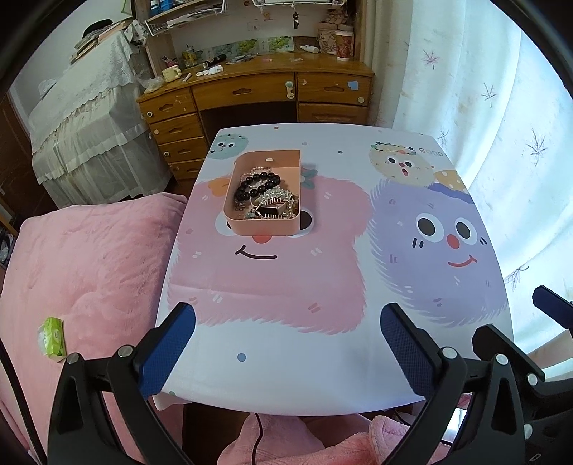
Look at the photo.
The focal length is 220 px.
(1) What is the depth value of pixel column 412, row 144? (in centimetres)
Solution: 50
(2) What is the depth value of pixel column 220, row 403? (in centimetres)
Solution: 24
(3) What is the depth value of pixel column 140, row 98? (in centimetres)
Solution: 79
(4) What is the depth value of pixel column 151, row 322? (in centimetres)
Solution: 47
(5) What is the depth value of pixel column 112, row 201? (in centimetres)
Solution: 129
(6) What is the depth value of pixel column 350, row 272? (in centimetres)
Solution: 33
